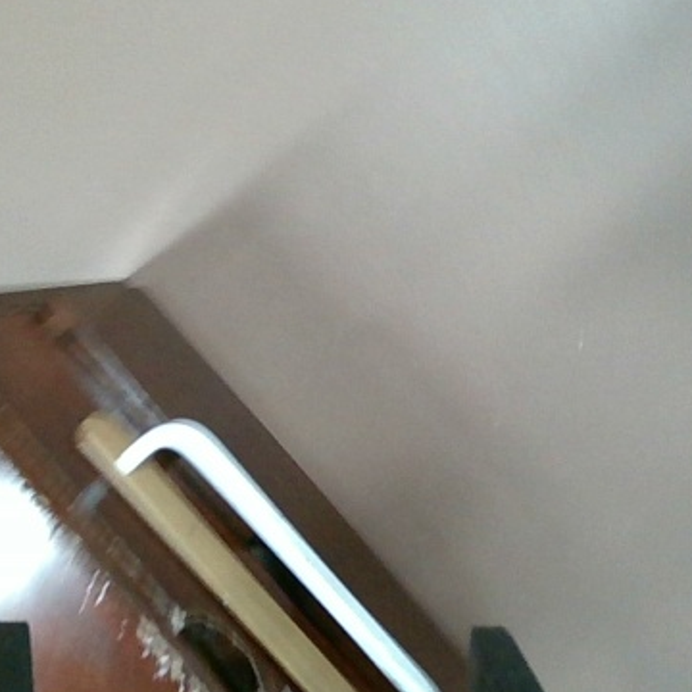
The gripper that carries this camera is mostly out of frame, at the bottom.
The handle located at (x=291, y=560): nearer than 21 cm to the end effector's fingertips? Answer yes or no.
yes
